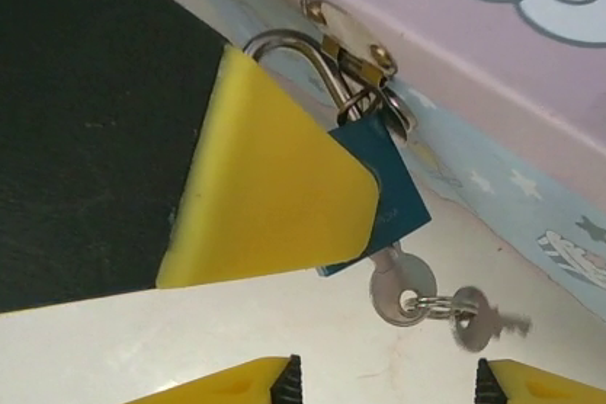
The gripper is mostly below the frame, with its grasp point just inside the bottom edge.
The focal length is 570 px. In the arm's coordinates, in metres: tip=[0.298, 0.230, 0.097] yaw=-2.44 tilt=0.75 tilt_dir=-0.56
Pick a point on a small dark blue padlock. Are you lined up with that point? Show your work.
Small dark blue padlock: pixel (387, 186)
Where the gripper would land, going straight down: (461, 357)
Error right in the image ≈ -0.002 m
Error up in the image ≈ 0.035 m
Image right, in the arm's axes = (cos(yaw), sin(yaw)) = (cos(-2.44), sin(-2.44)) = (-0.764, -0.645)
Image up, in the arm's axes = (-sin(yaw), cos(yaw)) = (0.645, -0.764)
Move = error right × image right + error up × image up = -0.002 × (-0.764, -0.645) + 0.035 × (0.645, -0.764) = (0.024, -0.025) m
Target = tip + move = (0.298, 0.230) + (0.024, -0.025) = (0.322, 0.205) m
Length of the move = √(0.024² + (-0.025)²) = 0.035 m
Lined up (within 0.02 m)? 0.035 ≥ 0.02, so no
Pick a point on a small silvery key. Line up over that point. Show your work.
Small silvery key: pixel (396, 284)
Where the gripper would land, going straight down: (461, 357)
Error right in the image ≈ -0.004 m
Error up in the image ≈ 0.017 m
Image right, in the arm's axes = (cos(yaw), sin(yaw)) = (cos(-2.44), sin(-2.44)) = (-0.764, -0.645)
Image up, in the arm's axes = (-sin(yaw), cos(yaw)) = (0.645, -0.764)
Move = error right × image right + error up × image up = -0.004 × (-0.764, -0.645) + 0.017 × (0.645, -0.764) = (0.014, -0.010) m
Target = tip + move = (0.298, 0.230) + (0.014, -0.010) = (0.312, 0.220) m
Length of the move = √(0.014² + (-0.010)²) = 0.017 m
Lined up already (within 0.02 m)? 0.017 < 0.02, so yes
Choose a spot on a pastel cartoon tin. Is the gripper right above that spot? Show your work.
Pastel cartoon tin: pixel (602, 22)
Where the gripper would land, going straight down: (461, 357)
Error right in the image ≈ 0.036 m
Error up in the image ≈ 0.052 m
Image right, in the arm's axes = (cos(yaw), sin(yaw)) = (cos(-2.44), sin(-2.44)) = (-0.764, -0.645)
Image up, in the arm's axes = (-sin(yaw), cos(yaw)) = (0.645, -0.764)
Move = error right × image right + error up × image up = 0.036 × (-0.764, -0.645) + 0.052 × (0.645, -0.764) = (0.006, -0.063) m
Target = tip + move = (0.298, 0.230) + (0.006, -0.063) = (0.304, 0.167) m
Length of the move = √(0.006² + (-0.063)²) = 0.063 m
Lined up (within 0.02 m)? 0.063 ≥ 0.02, so no
